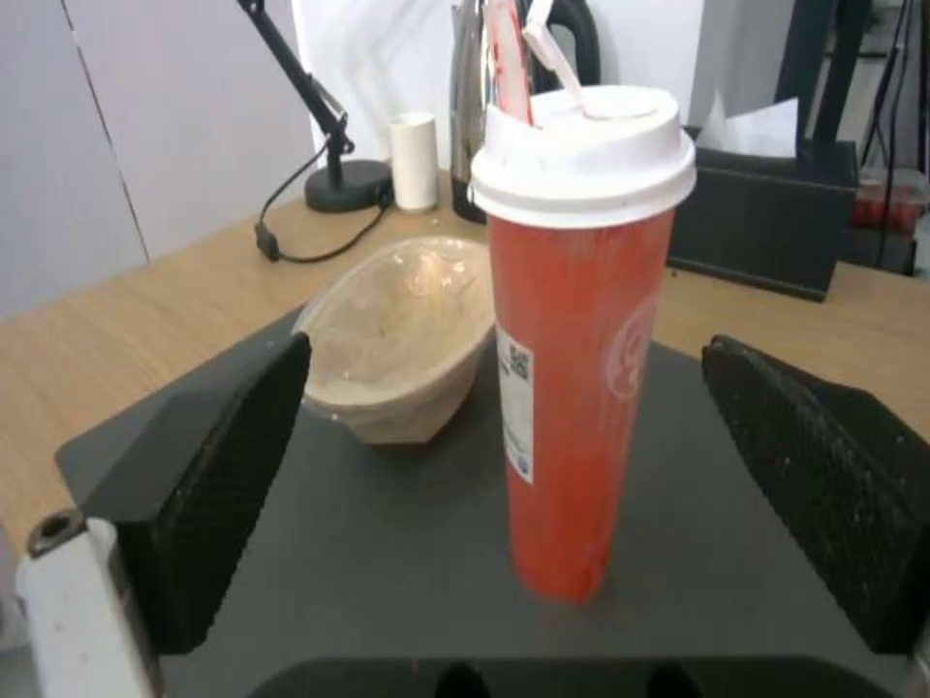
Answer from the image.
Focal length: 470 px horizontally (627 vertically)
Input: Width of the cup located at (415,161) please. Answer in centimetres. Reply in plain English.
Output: Around 6.7 centimeters, I'd say.
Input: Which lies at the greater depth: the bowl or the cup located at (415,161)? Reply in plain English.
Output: Probably the cup.
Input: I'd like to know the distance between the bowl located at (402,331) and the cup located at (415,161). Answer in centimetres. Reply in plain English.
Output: Looks like 31.2 centimeters.
